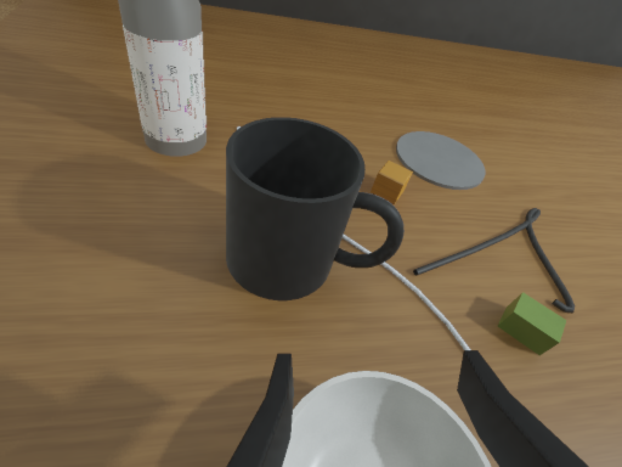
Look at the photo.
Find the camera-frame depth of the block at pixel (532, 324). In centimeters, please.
24.4
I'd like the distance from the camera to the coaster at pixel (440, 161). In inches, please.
15.6
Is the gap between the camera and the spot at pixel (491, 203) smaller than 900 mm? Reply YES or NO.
YES
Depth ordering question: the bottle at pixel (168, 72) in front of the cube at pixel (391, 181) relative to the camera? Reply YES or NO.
YES
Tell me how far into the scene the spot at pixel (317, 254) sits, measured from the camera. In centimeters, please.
21.7
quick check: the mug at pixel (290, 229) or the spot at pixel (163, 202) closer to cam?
mug at pixel (290, 229)
